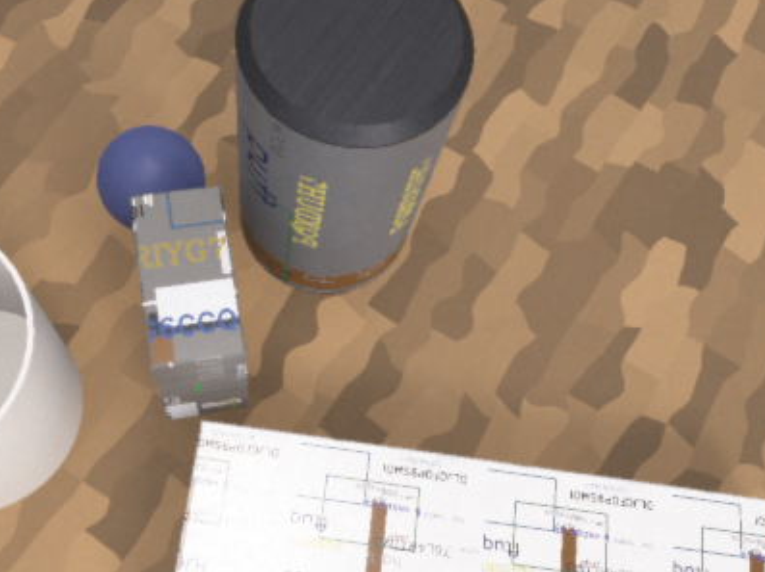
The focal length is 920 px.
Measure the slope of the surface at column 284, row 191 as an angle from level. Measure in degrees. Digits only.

90

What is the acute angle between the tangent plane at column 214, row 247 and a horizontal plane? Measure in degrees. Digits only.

0

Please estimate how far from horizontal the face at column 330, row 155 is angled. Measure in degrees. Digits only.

90

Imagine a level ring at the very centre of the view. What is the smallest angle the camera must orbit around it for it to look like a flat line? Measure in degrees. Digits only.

68

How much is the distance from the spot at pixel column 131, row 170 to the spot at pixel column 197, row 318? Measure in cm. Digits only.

7.7

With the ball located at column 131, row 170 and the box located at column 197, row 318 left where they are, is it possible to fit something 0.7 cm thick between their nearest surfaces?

Yep.

